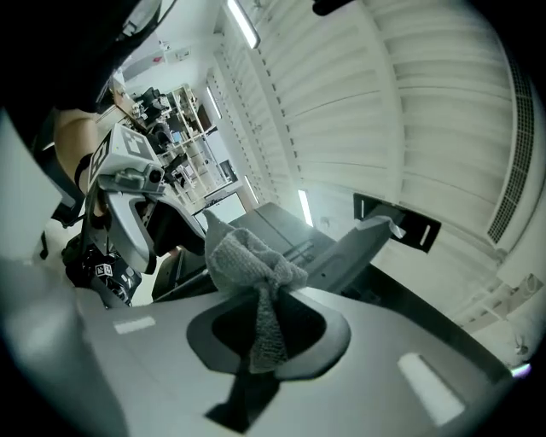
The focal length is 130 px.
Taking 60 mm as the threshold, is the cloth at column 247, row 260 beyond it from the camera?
yep

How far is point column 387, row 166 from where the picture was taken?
approx. 97.3 cm

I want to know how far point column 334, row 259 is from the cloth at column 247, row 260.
approx. 18.2 cm

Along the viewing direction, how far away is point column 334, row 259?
approx. 21.4 cm

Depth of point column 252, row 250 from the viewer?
approx. 10.4 cm

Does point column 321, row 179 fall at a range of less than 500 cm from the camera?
yep

